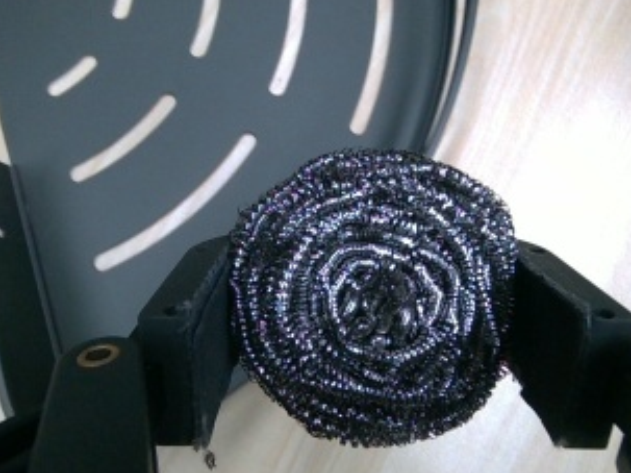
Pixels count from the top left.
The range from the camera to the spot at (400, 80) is 206 mm.
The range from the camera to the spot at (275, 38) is 209 mm.
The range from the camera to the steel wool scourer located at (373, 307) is 82 mm.
